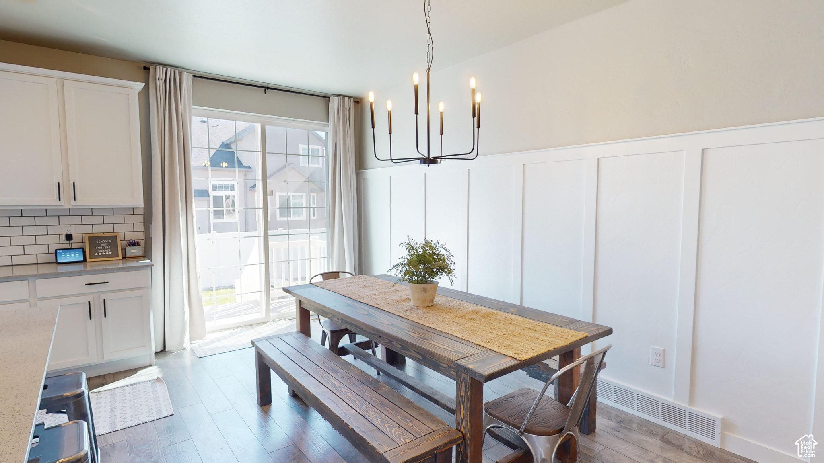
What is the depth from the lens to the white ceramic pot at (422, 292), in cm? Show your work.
Edge pixels: (407, 286), (437, 286)
True span across the view ≈ 18.2 cm
Span in the image = 437 − 407 = 30 px
Focal length ≈ 410 px
Distance = focal length × true span / span in the image = 410 × 18.2 / 30 = 248.7 cm
